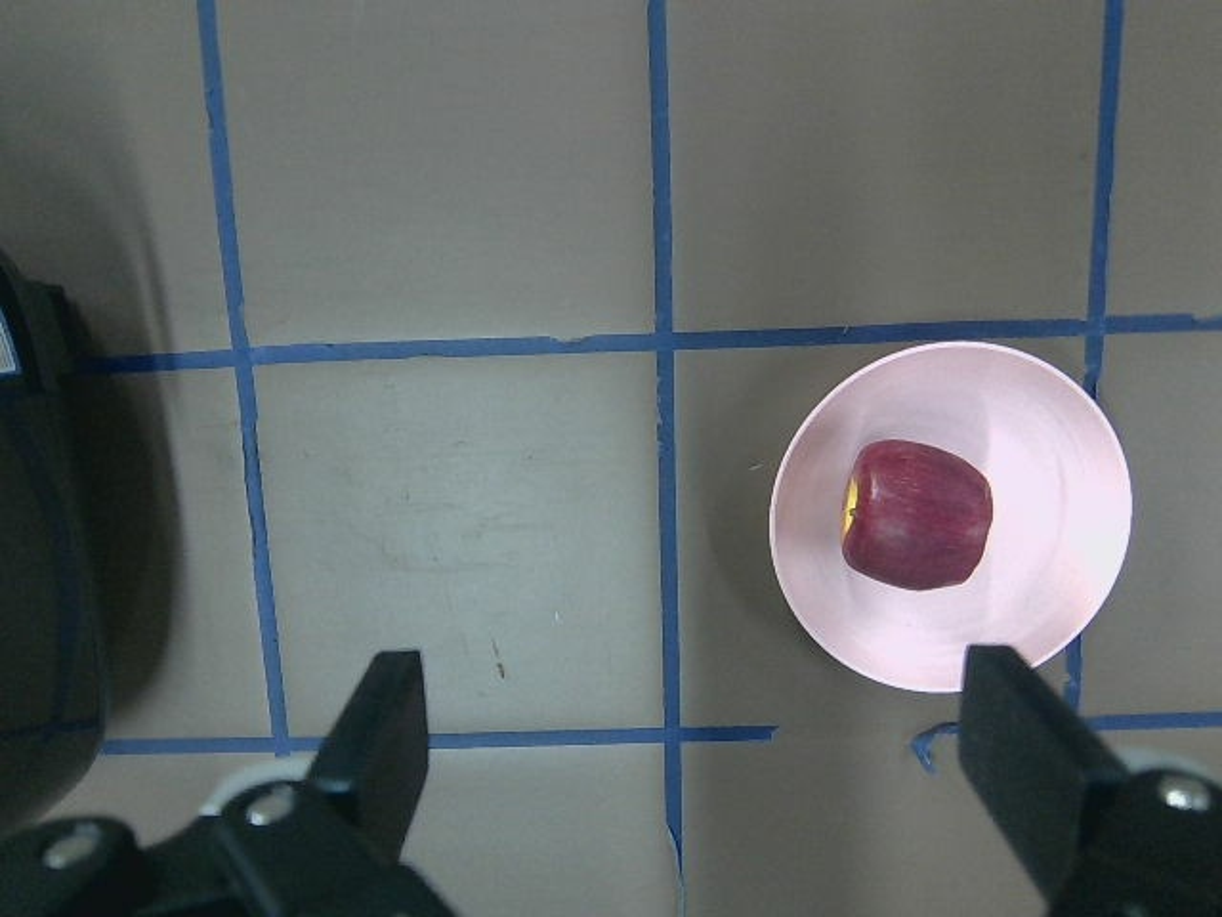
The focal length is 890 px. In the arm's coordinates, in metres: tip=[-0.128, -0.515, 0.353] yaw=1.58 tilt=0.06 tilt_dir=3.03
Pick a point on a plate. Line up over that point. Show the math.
Plate: pixel (1041, 411)
Going straight down, the gripper lands at: (656, 432)
Gap right in the image: about 0.212 m
Gap up in the image: about 0.010 m
Image right, in the arm's axes = (cos(yaw), sin(yaw)) = (cos(1.58), sin(1.58)) = (-0.009, 1.000)
Image up, in the arm's axes = (-sin(yaw), cos(yaw)) = (-1.000, -0.009)
Move = gap right * image right + gap up * image up = 0.212 * (-0.009, 1.000) + 0.010 * (-1.000, -0.009) = (-0.012, 0.212) m
Goal = tip + move = (-0.128, -0.515) + (-0.012, 0.212) = (-0.140, -0.303) m
Distance to move = sqrt((-0.012)^2 + 0.212^2) = 0.212 m
Already lined up (within 0.02 m)? 0.212 >= 0.02, so no
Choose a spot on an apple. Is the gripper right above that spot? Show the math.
Apple: pixel (919, 512)
Going straight down, the gripper lands at: (656, 432)
Gap right in the image: about 0.127 m
Gap up in the image: about -0.032 m
Image right, in the arm's axes = (cos(yaw), sin(yaw)) = (cos(1.58), sin(1.58)) = (-0.009, 1.000)
Image up, in the arm's axes = (-sin(yaw), cos(yaw)) = (-1.000, -0.009)
Move = gap right * image right + gap up * image up = 0.127 * (-0.009, 1.000) + (-0.032) * (-1.000, -0.009) = (0.031, 0.127) m
Goal = tip + move = (-0.128, -0.515) + (0.031, 0.127) = (-0.097, -0.388) m
Distance to move = sqrt(0.031^2 + 0.127^2) = 0.131 m
Lined up (within 0.02 m)? 0.131 >= 0.02, so no
